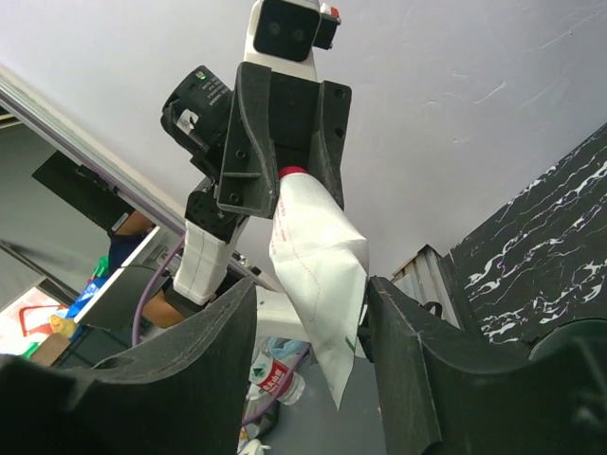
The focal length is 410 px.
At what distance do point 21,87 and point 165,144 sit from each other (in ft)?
0.900

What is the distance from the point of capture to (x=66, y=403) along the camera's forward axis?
41mm

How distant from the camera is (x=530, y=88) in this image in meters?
0.674

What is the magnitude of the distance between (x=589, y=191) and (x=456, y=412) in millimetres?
621

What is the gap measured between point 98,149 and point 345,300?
792mm

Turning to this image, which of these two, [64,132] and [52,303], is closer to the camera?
[64,132]

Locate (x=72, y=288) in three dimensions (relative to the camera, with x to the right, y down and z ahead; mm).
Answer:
(-1664, 441, 3004)

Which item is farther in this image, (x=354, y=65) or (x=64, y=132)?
(x=64, y=132)

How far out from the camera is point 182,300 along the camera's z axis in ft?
1.897

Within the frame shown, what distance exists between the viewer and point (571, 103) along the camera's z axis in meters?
0.676

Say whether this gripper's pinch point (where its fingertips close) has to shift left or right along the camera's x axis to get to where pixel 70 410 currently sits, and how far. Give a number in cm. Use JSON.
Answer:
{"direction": "left", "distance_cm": 2.1}

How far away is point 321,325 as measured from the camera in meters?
0.130

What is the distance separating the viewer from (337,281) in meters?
0.125

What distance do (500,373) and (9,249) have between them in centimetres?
359.1

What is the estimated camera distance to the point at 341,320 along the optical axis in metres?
0.124

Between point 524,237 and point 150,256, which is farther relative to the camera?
point 150,256

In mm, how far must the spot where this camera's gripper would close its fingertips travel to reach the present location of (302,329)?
406

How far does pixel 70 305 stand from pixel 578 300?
3.053m

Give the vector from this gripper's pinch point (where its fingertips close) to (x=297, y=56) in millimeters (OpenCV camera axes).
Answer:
(-2, -145, 154)

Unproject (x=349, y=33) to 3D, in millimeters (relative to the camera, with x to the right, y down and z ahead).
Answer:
(76, -317, 670)

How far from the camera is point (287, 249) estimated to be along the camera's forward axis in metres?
0.156

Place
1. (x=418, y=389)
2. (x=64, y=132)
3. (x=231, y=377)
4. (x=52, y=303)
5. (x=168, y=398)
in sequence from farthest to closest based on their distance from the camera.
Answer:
(x=52, y=303) → (x=64, y=132) → (x=231, y=377) → (x=418, y=389) → (x=168, y=398)

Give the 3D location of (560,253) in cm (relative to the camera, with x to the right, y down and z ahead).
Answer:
(33.5, 3.4, 52.0)

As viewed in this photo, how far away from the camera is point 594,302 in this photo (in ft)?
1.423

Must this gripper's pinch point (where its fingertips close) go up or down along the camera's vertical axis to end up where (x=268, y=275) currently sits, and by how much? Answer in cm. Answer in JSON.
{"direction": "down", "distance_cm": 7.9}

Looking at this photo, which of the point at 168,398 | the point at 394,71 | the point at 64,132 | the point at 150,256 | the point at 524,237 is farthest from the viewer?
the point at 150,256

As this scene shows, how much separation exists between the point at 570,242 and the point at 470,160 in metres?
0.260
